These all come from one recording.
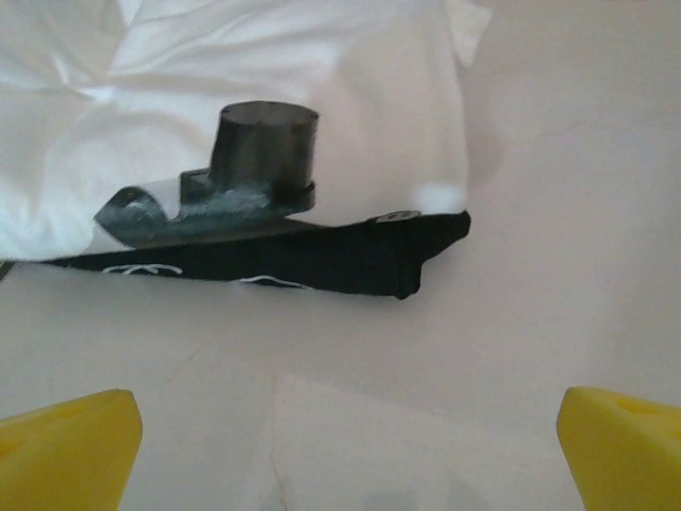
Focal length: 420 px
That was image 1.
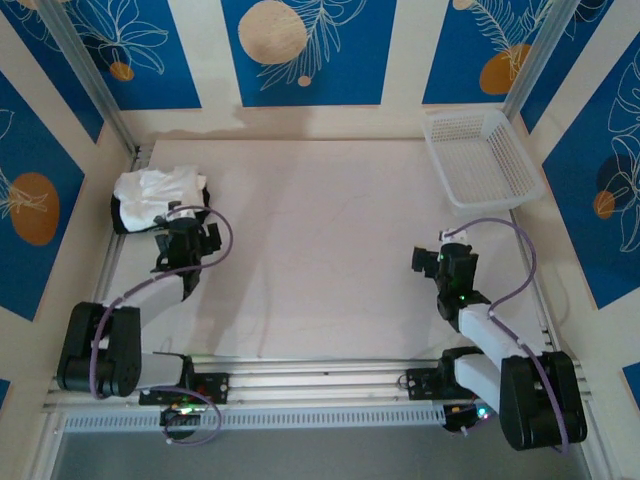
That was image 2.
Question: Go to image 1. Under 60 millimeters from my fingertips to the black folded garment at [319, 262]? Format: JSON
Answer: {"answer": false}

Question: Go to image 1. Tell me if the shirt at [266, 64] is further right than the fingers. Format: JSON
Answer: {"answer": false}

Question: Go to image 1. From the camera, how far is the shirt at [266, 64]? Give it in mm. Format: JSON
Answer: {"answer_mm": 161}

